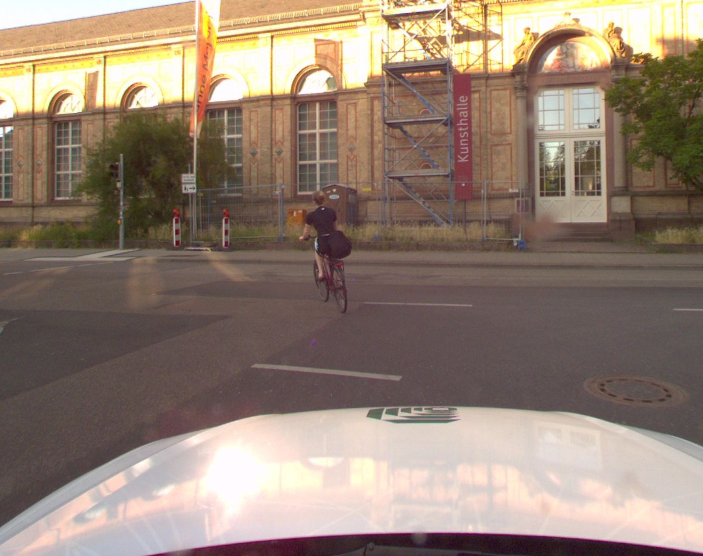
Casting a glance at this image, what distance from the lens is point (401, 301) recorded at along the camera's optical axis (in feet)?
29.5

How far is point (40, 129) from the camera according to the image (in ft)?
101

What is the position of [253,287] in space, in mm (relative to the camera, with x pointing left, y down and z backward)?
(1863, 135, -11305)

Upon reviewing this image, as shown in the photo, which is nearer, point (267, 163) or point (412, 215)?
point (412, 215)

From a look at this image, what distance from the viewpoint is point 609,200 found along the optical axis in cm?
1969

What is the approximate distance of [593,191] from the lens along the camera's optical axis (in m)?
20.1

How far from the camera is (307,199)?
2492 cm

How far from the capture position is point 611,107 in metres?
16.4

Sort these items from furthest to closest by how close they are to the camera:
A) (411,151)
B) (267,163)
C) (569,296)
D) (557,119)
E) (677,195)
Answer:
1. (267,163)
2. (411,151)
3. (557,119)
4. (677,195)
5. (569,296)

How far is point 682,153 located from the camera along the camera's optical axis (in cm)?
1472

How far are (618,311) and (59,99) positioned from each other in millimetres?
31720

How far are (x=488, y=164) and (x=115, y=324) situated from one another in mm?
16541

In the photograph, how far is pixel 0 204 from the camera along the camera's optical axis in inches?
1275

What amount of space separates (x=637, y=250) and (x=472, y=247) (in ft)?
16.2

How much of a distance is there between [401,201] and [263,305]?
12211 millimetres

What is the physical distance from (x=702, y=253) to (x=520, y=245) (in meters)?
5.11

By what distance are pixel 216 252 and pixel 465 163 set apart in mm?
9040

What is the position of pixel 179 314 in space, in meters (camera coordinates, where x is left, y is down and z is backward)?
(2.43, 0.46, -8.40)

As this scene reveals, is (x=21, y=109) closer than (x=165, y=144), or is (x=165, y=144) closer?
(x=165, y=144)

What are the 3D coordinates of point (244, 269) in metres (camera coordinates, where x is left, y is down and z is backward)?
(2.71, -0.29, -14.95)

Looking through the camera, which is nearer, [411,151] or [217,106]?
[411,151]

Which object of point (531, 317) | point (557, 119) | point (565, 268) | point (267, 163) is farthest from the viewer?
point (267, 163)

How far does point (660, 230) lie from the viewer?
744 inches
